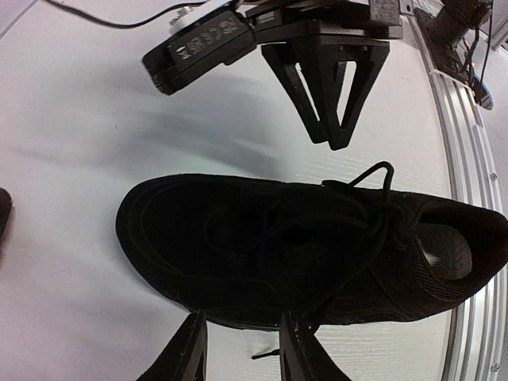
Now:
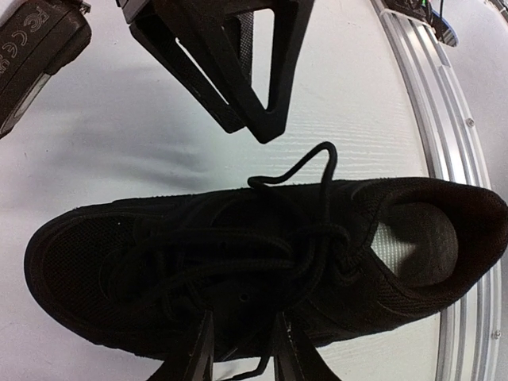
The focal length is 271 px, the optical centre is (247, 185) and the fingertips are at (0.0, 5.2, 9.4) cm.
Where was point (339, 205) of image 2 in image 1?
[395, 199]
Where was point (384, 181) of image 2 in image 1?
[424, 195]
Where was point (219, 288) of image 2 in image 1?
[303, 248]
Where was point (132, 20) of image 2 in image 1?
[267, 43]
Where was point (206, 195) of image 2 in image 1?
[293, 184]
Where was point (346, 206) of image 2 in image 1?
[400, 201]
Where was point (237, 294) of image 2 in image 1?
[315, 255]
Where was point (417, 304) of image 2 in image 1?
[440, 288]
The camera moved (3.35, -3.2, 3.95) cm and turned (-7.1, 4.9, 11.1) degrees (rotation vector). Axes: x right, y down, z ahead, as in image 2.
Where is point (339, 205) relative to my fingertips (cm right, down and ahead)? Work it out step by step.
Same point in image 1: (395, 199)
Lens distortion: noticeable, but triangulation still works here
Without the rotation = (395, 199) rotated by (7.1, -4.9, -11.1) degrees = (364, 140)
Shift in y = 140 − 205 = -65 px
Pixels from centre = 140 − 185 = -45 px
Depth = (focal length × move down − pixels from centre × move ahead) ÷ shift = (271 × (-3.2) − (-45) × 3.95) ÷ (-65) = (-867.2 − (-177.75)) ÷ (-65) = -689.45 ÷ (-65) = 10.6 cm
Right of the camera ≈ 3.8 cm
Down from the camera ≈ 0.8 cm
From the fingertips = (right, down, depth) − fingertips = (3.8, 0.8, 10.6) − (0.0, 5.2, 9.4) = (3.8, -4.4, 1.2) cm
Between the fingers? no
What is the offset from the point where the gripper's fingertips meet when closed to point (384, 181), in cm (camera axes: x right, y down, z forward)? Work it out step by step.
Same point in image 1: (424, 195)
Lens distortion: too large to triangulate
Depth ≈ 11.6 cm
Right of the camera ≈ 6.5 cm
Down from the camera ≈ -0.2 cm
From the fingertips = (right, down, depth) − fingertips = (6.5, -0.2, 11.6) − (0.0, 5.2, 9.4) = (6.5, -5.4, 2.2) cm
Between the fingers? no
